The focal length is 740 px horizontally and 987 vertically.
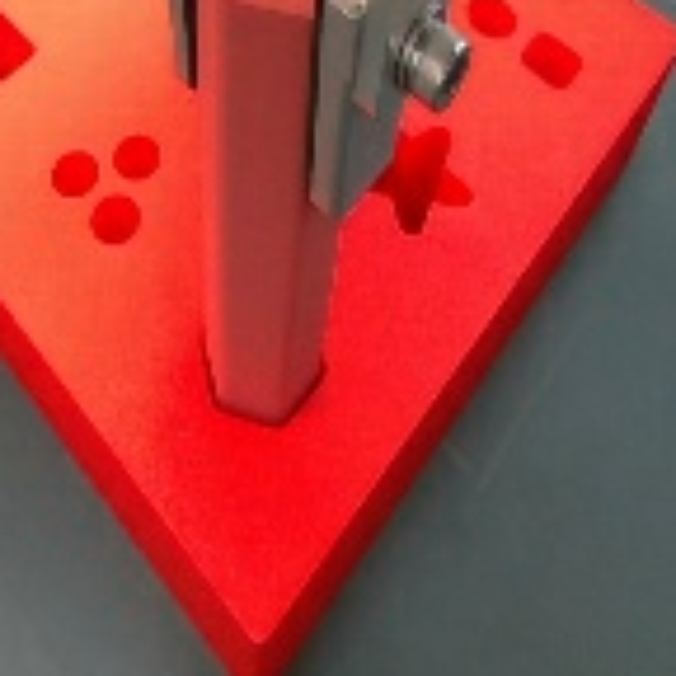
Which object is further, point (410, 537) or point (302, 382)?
point (410, 537)

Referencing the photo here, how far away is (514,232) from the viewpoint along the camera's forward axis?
0.227 metres

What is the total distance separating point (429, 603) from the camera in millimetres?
231

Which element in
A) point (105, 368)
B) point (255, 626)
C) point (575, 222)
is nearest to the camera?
point (255, 626)

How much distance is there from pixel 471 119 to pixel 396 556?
108 millimetres

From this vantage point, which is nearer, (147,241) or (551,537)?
(147,241)

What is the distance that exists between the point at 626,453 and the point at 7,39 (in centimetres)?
24.3

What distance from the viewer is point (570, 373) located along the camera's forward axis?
27.0 cm

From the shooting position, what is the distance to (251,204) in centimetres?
14.1

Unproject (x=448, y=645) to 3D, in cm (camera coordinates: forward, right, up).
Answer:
(22.6, 3.1, -6.7)

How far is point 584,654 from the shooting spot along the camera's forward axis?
0.230 metres

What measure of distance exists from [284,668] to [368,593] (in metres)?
0.033

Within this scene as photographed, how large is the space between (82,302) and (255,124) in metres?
0.094

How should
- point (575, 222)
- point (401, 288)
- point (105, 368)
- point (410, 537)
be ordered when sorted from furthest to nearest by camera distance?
point (575, 222)
point (410, 537)
point (401, 288)
point (105, 368)

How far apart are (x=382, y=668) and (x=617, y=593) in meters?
0.075

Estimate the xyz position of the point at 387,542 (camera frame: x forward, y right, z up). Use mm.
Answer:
(236, 15, -47)

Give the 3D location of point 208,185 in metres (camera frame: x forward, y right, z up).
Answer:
(0.145, -0.026, 0.023)

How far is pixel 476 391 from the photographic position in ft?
0.862

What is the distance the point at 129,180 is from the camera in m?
0.230

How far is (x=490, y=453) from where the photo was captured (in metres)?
0.254

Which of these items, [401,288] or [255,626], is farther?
[401,288]

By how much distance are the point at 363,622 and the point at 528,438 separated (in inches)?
2.94

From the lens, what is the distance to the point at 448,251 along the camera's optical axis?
0.222 metres
